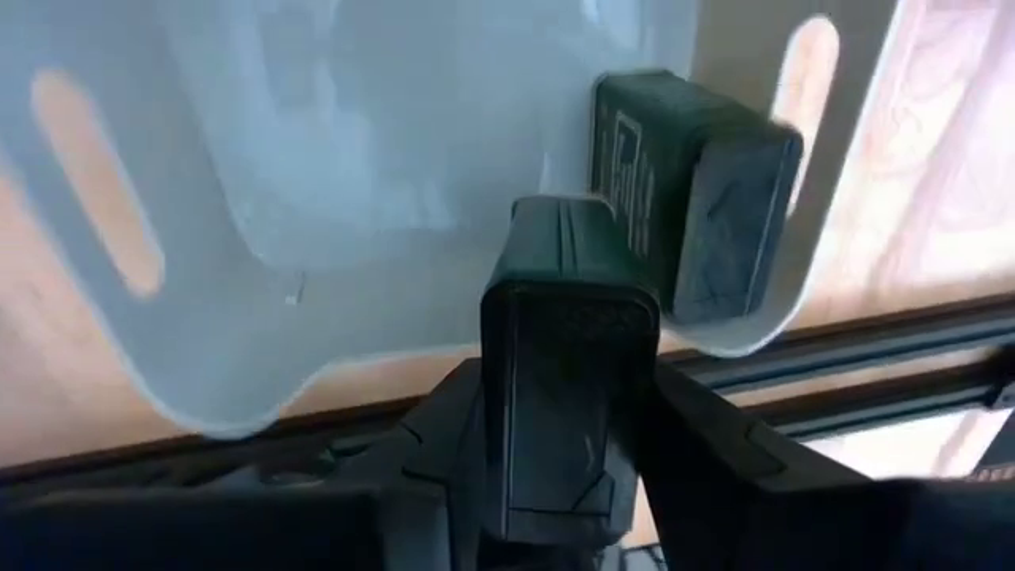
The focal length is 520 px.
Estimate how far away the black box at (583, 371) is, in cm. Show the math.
True span ≈ 2.9 cm
Opposite edges: (482, 371), (652, 371)
Apparent span = 652 − 482 = 170 px
Distance = focal length × true span ÷ apparent span = 520 × 2.9 ÷ 170 = 8.9 cm
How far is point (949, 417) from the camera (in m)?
0.334
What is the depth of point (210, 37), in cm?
16.6
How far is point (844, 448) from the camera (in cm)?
33.4
